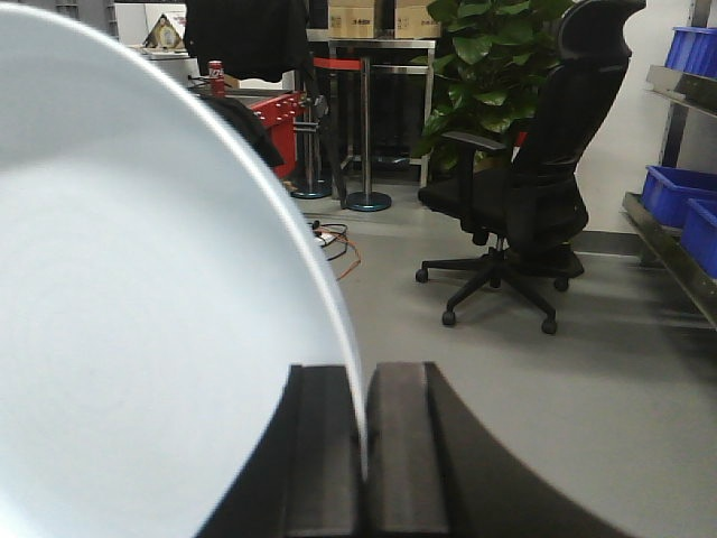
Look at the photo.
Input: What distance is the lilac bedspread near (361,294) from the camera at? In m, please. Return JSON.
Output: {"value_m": null}
Input: Could you estimate how far the plate near (147,315) is from the camera? In m, please. Return JSON.
Output: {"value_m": 0.15}
